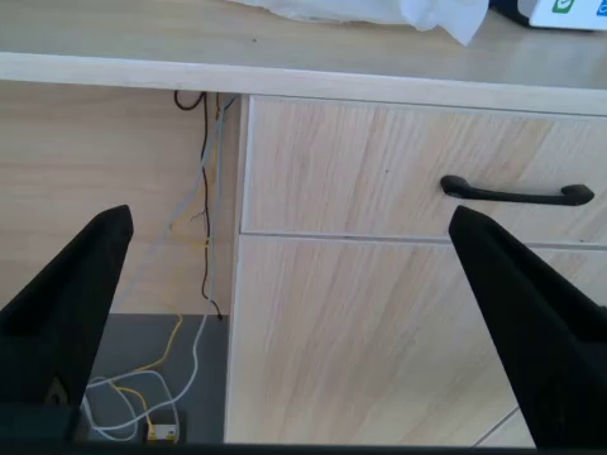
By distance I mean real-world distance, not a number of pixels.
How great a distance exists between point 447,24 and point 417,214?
0.14m

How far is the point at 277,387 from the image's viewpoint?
0.56 m

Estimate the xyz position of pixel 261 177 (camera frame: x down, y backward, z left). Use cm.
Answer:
(-3.7, -30.6, 3.2)

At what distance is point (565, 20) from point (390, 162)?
0.25 meters

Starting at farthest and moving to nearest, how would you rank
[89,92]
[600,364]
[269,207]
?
1. [89,92]
2. [269,207]
3. [600,364]

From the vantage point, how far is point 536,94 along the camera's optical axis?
11.35 inches

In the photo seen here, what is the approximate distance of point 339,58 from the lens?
285 millimetres

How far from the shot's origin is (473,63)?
1.017 feet

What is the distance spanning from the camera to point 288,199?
1.064 feet

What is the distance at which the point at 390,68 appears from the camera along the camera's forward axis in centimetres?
28.0

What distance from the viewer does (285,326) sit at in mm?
451

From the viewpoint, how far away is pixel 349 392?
0.59 meters

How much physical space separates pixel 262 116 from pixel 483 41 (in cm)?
21.2

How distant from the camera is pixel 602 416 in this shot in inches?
3.05

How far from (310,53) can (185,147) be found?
0.62 m

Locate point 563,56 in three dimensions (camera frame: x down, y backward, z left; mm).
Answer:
(-134, -346, -202)

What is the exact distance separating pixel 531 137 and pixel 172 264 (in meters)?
0.95

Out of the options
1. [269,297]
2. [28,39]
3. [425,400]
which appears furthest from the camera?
[425,400]

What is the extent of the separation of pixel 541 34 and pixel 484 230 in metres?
0.36

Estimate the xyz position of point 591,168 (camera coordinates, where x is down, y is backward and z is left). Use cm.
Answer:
(-4.5, -33.8, -21.8)

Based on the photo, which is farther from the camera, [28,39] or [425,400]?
[425,400]

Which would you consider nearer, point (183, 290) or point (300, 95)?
point (300, 95)

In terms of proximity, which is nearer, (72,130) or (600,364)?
(600,364)
